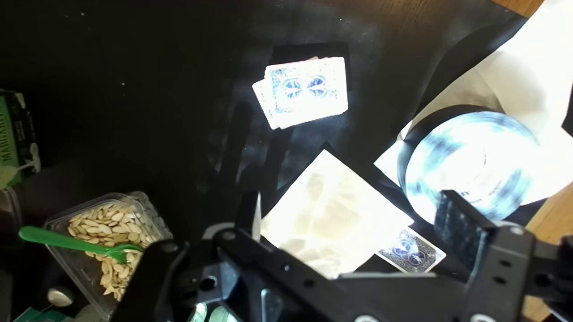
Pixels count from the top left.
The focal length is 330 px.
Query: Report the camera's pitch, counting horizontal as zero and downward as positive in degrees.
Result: 70°.
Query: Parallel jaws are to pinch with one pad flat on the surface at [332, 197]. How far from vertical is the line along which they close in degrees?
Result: 2°.
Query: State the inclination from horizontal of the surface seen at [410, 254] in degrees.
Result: 1°.
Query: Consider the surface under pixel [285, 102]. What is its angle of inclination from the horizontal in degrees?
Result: 1°.
